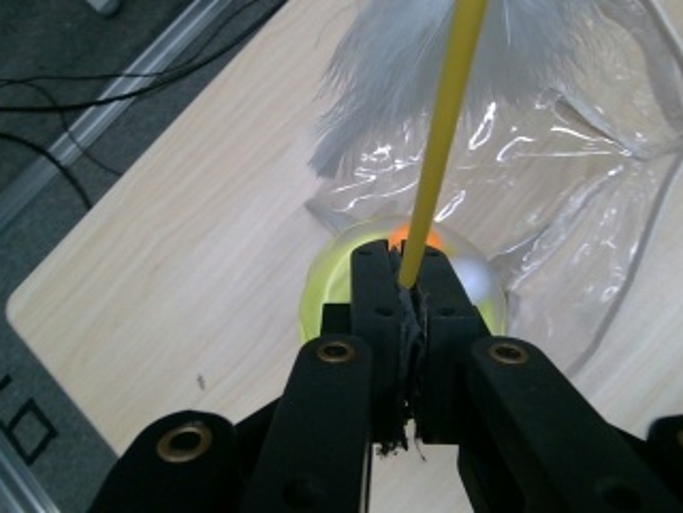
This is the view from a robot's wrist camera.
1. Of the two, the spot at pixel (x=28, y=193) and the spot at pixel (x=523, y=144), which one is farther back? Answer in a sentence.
Depth comparison of the spot at pixel (x=28, y=193) and the spot at pixel (x=523, y=144): the farther is the spot at pixel (x=28, y=193).
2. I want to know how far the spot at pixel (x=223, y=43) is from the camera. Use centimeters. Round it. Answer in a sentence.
The spot at pixel (x=223, y=43) lies at roughly 124 centimeters from the camera.
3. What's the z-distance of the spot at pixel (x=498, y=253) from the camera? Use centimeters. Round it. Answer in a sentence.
The distance between the lens and the spot at pixel (x=498, y=253) is 43 centimeters.
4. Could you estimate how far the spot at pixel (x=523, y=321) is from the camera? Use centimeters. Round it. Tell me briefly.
The depth of the spot at pixel (x=523, y=321) is 42 centimeters.
